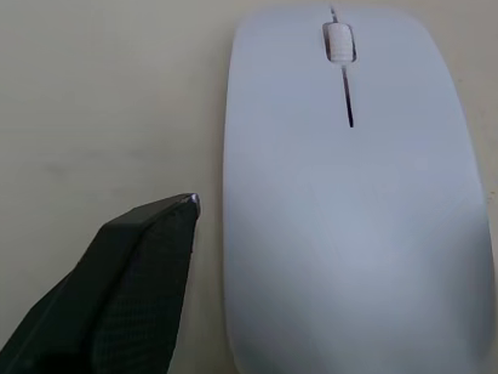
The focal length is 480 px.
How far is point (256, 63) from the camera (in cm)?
12.1
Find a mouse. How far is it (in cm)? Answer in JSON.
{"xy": [358, 272], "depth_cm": 9.0}
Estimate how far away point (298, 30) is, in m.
0.129
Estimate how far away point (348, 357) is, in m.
0.087
